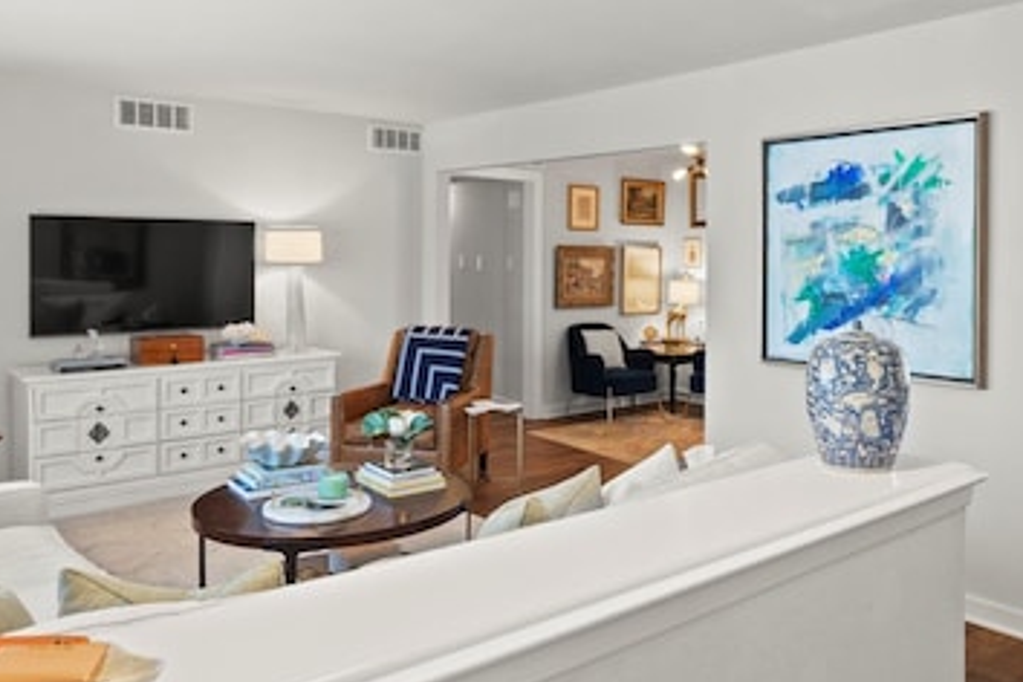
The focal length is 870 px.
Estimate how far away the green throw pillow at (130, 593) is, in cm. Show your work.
Edges: (57, 592), (282, 584)
True size ≈ 38.4 cm
Apparent size = √((282 − 57)² + (592 − 584)²) = 225 px
Distance from the camera = focal length × true size ÷ apparent size = 870 × 38.4 ÷ 225 = 148.5 cm
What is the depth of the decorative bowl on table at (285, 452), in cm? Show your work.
Edges: (242, 449), (327, 449)
True size ≈ 34.3 cm
Apparent size = 327 − 242 = 85 px
Distance from the camera = focal length × true size ÷ apparent size = 870 × 34.3 ÷ 85 = 351.1 cm
